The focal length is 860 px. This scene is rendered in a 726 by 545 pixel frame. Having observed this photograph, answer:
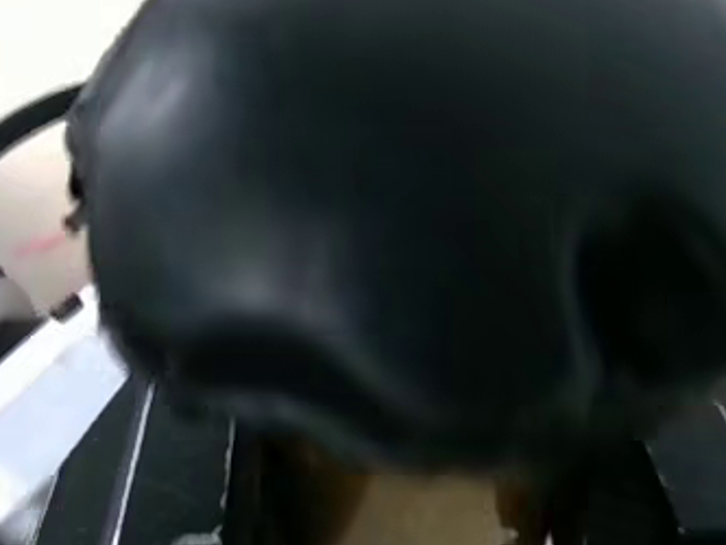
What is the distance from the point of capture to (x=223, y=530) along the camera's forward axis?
6.0 centimetres

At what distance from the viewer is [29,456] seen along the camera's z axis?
135 millimetres

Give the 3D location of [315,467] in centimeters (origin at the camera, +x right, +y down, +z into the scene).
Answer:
(-0.4, 1.6, 6.9)

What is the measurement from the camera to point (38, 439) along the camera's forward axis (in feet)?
0.447

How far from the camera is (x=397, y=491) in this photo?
6.7cm

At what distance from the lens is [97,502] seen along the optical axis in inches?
2.41

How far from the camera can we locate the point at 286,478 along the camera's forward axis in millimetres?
73

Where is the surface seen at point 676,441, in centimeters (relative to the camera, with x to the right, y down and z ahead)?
(2.4, 1.3, 6.8)

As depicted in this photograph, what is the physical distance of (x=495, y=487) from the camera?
0.226 feet

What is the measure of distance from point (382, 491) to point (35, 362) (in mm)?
96

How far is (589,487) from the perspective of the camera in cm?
7.4

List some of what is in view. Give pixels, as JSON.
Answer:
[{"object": "black T-handle", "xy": [454, 166]}]
